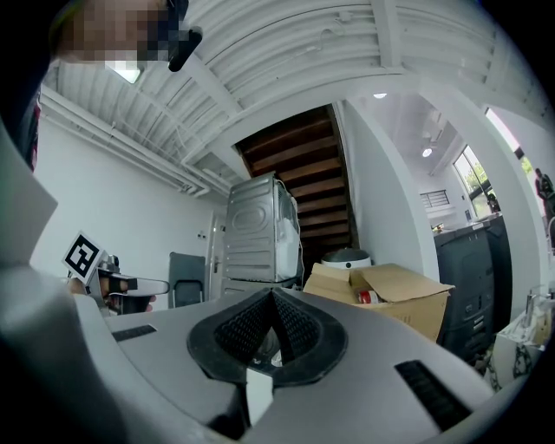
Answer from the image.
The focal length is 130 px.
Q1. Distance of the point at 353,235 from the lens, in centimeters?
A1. Approximately 205 cm.

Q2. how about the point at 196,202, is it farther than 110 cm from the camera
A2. Yes.

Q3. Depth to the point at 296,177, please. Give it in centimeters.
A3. Approximately 165 cm.

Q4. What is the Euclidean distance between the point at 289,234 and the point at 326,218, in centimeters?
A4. Approximately 124 cm.

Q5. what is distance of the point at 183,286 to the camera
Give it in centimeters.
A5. Approximately 157 cm.

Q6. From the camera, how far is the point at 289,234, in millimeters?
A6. Approximately 983 mm.

